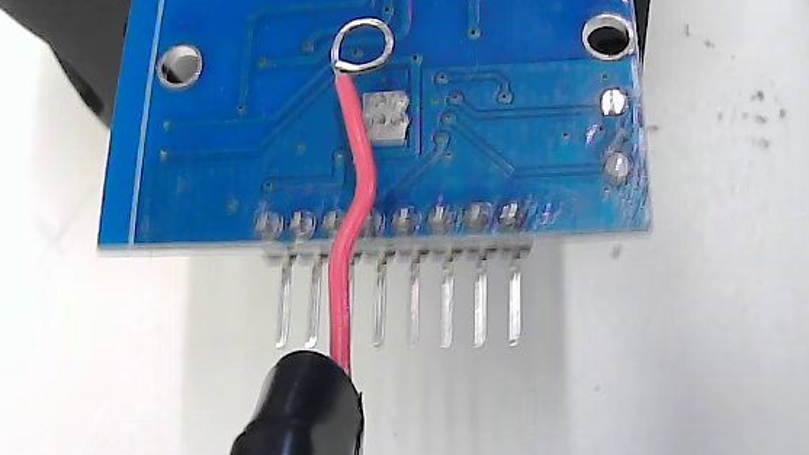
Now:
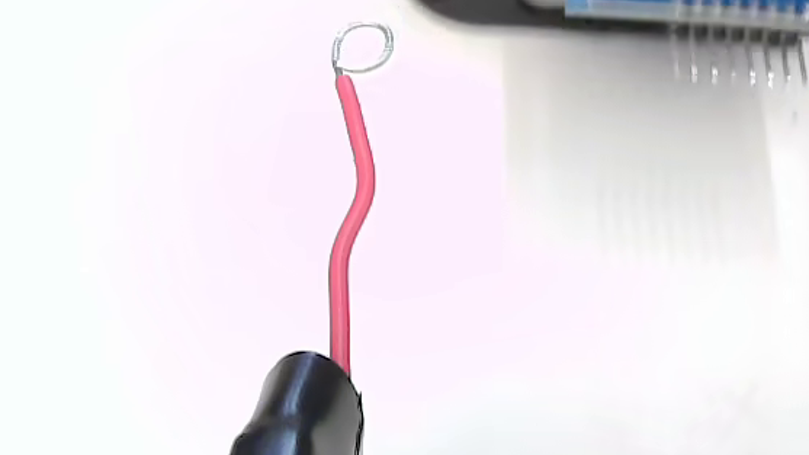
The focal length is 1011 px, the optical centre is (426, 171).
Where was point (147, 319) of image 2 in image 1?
out of view
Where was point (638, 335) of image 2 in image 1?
out of view
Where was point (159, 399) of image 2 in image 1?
out of view
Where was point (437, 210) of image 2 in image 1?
[104, 433]
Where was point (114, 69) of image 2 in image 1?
out of view
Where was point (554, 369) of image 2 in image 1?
out of view
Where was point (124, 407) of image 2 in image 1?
out of view
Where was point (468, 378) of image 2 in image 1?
out of view
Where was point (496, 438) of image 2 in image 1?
out of view
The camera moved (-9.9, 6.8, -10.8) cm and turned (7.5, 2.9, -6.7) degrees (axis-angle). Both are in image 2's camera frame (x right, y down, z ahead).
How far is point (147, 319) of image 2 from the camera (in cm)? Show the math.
Match in image 1: out of view, so can't triangulate
Estimated depth ≈ 29.9 cm
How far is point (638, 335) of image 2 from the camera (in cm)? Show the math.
Match in image 1: out of view, so can't triangulate
Estimated depth ≈ 28.7 cm
